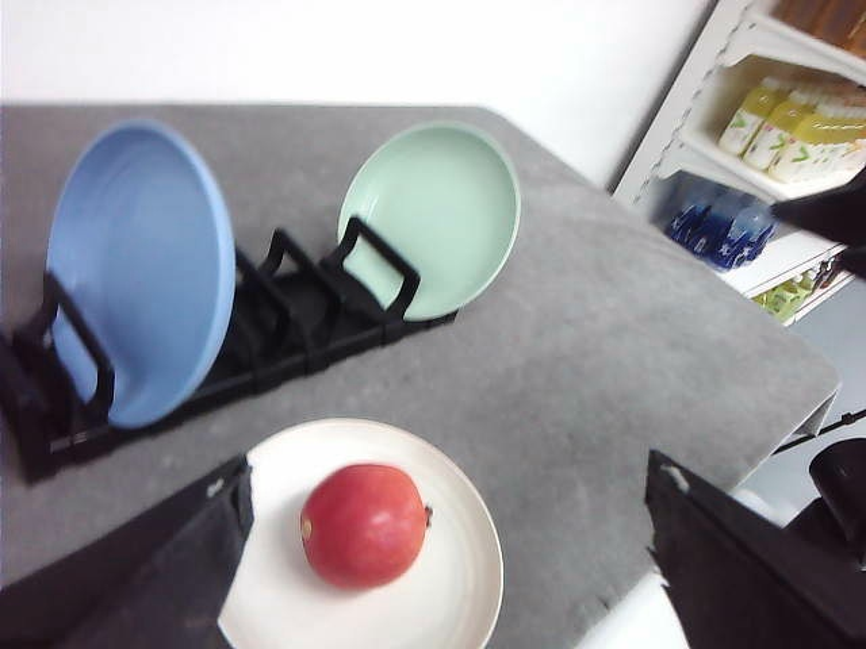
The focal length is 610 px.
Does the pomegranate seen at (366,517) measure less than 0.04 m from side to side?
nope
